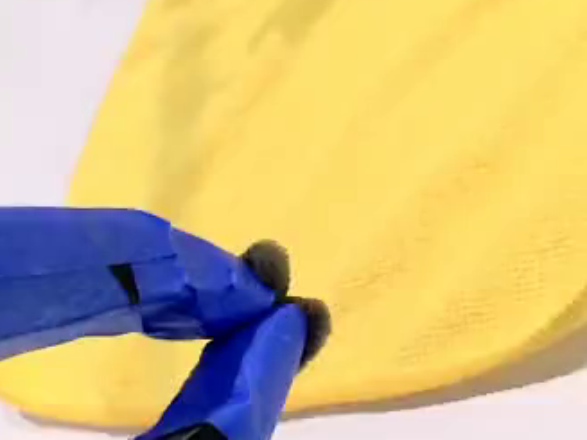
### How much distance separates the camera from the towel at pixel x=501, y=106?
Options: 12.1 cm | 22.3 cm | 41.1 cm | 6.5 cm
22.3 cm

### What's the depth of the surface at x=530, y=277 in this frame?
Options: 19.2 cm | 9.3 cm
19.2 cm

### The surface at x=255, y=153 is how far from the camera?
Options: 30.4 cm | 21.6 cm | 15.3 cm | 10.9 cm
30.4 cm

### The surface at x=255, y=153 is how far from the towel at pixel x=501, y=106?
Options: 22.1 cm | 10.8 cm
10.8 cm

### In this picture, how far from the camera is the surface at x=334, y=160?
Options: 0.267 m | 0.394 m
0.267 m

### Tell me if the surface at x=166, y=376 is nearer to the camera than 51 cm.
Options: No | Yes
Yes

